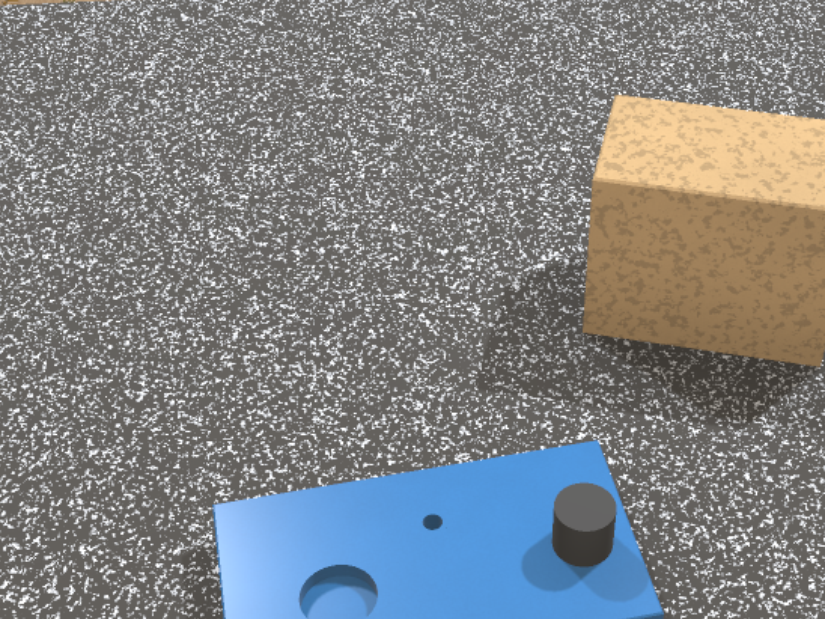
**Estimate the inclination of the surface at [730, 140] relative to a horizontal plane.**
about 0°

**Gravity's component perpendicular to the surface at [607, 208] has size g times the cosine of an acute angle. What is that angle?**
about 90°

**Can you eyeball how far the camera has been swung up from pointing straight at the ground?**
about 48°

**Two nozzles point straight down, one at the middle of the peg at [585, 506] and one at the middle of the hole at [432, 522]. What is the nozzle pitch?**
about 4 centimetres

